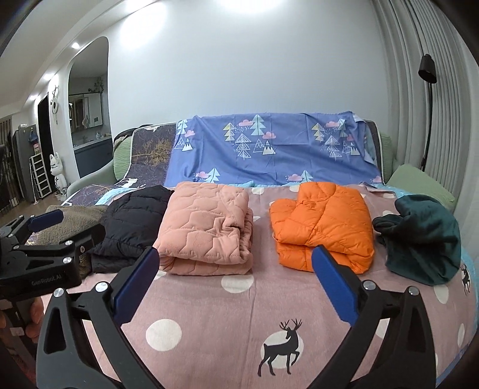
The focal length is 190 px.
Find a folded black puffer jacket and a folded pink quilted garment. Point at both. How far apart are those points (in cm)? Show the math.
Folded black puffer jacket: pixel (132, 221), depth ≈ 42.5 cm
Folded pink quilted garment: pixel (207, 227), depth ≈ 38.4 cm
Offset in the image plane ≈ 21.0 cm
Depth offset = 42.5 - 38.4 = 4.1 cm
Straight-line distance = √(offset in the image plane² + depth offset²) = √(21.0² + 4.1²) = 21.4 cm
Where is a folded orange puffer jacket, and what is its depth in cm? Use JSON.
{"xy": [323, 221], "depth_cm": 35.8}
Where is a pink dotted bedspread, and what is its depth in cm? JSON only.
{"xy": [227, 311], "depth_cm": 29.0}
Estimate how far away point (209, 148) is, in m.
1.24
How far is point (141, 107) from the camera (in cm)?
144.3
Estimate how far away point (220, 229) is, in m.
0.39
